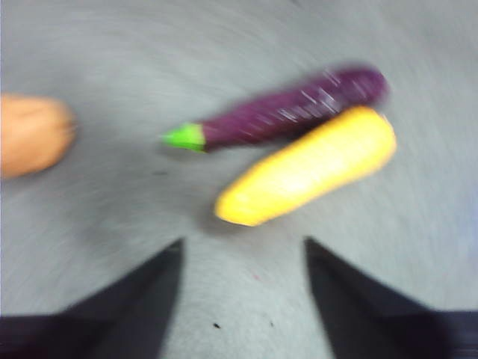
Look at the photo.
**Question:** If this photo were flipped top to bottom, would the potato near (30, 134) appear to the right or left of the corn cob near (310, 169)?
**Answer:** Left.

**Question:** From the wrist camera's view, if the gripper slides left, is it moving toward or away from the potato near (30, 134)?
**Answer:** Toward.

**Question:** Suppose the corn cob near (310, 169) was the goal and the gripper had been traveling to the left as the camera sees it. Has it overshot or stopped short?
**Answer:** Overshot.

